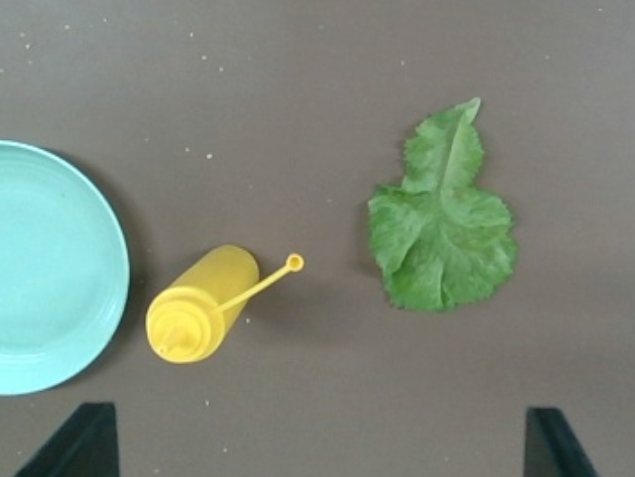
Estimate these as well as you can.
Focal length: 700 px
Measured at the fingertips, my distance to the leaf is 37.7 centimeters.
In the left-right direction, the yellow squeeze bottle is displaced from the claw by 9.3 centimeters left.
